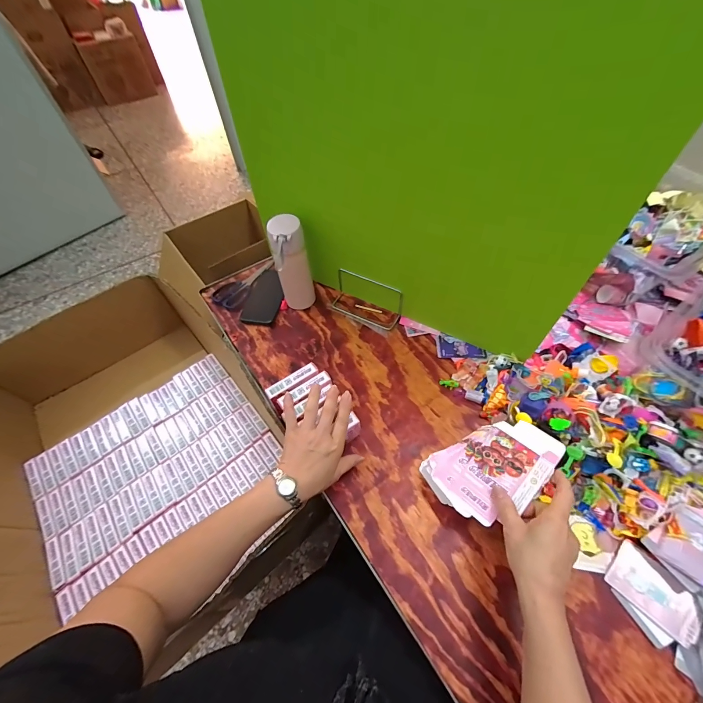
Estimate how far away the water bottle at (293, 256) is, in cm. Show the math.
Opposite edges: (279, 214), (302, 310)
True size parallel to the image plane: about 20.0 cm
Size in pixels = sqrt((302 - 279)^2 + (310 - 214)^2) = 99 px
Focal length: about 320 px
Distance = focal length * true size / size in pixels = 320 * 20.0 / 99 = 64.6 cm
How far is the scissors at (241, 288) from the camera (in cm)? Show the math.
Opposite edges: (210, 298), (273, 265)
True size parallel to the image plane: about 17.3 cm
Size in pixels = sqrt((273 - 210)^2 + (298 - 265)^2) = 71 px
Distance = focal length * true size / size in pixels = 320 * 17.3 / 71 = 78.0 cm
